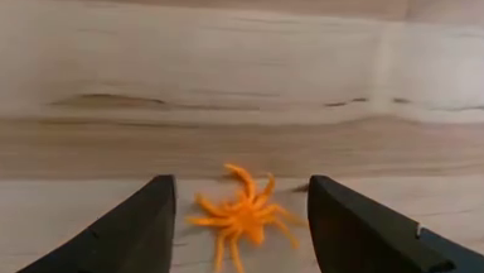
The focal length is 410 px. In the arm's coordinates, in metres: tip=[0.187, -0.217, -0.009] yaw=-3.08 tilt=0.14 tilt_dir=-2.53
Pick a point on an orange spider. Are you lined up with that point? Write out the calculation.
Orange spider: pixel (242, 216)
Spot straight below the gripper: (246, 190)
Offset right in the picture ≈ -0.001 m
Offset up in the picture ≈ -0.007 m
Picture right, in the arm's axes = (cos(yaw), sin(yaw)) = (cos(-3.08), sin(-3.08)) = (-0.998, -0.062)
Picture up, in the arm's axes = (-sin(yaw), cos(yaw)) = (0.062, -0.998)
Move = offset right × picture right + offset up × picture up = -0.001 × (-0.998, -0.062) + (-0.007) × (0.062, -0.998) = (0.001, 0.007) m
Goal = tip + move = (0.187, -0.217) + (0.001, 0.007) = (0.188, -0.210) m
Length of the move = √(0.001² + 0.007²) = 0.007 m
Lined up (within 0.02 m)? 0.007 < 0.02, so yes
